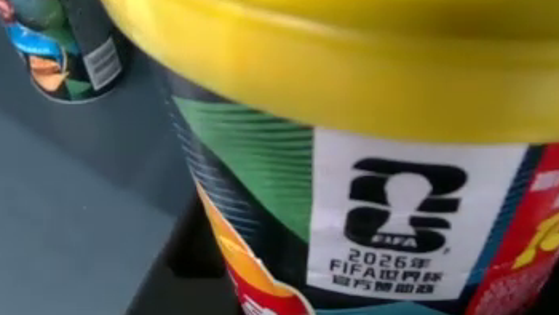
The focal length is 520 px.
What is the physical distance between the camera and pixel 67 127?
35.5 centimetres

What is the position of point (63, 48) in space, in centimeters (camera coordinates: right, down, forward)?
(-13.6, -6.9, 33.9)

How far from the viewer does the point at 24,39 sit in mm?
331

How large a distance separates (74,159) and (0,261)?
0.233 ft

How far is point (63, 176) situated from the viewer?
33.1 centimetres

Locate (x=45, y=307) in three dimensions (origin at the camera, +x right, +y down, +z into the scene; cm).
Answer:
(-12.3, 7.9, 29.0)

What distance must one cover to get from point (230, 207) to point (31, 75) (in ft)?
1.183

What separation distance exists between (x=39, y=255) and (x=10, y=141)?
88mm

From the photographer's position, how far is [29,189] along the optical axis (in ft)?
1.073

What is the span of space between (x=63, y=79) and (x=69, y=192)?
0.084 meters

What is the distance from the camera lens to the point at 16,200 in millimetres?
323

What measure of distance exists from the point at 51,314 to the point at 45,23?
166mm

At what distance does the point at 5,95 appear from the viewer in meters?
0.373

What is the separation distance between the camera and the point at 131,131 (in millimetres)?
348

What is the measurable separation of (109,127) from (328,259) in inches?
12.47

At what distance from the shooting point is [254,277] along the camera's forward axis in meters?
0.066

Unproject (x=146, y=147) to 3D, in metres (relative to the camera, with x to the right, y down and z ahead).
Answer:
(-0.084, -0.007, 0.340)

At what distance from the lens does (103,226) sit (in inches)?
12.29
